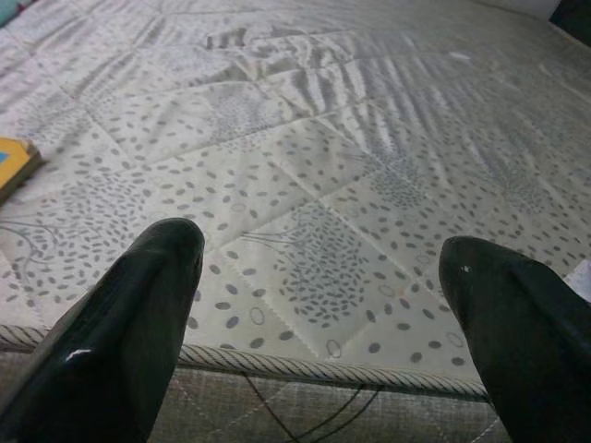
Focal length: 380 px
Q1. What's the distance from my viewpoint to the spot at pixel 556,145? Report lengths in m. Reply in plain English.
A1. From where the picture was taken, the spot at pixel 556,145 is about 0.529 m away.

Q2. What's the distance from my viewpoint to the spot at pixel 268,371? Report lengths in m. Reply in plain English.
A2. From where the picture was taken, the spot at pixel 268,371 is about 0.201 m away.

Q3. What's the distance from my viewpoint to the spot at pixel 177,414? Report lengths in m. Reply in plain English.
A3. From where the picture was taken, the spot at pixel 177,414 is about 0.195 m away.

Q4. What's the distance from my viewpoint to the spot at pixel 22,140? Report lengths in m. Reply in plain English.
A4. From where the picture was taken, the spot at pixel 22,140 is about 0.278 m away.

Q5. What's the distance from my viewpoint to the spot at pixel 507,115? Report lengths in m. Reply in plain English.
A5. From where the picture was taken, the spot at pixel 507,115 is about 0.563 m away.

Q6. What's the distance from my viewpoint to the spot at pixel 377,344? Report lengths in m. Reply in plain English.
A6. From where the picture was taken, the spot at pixel 377,344 is about 0.226 m away.

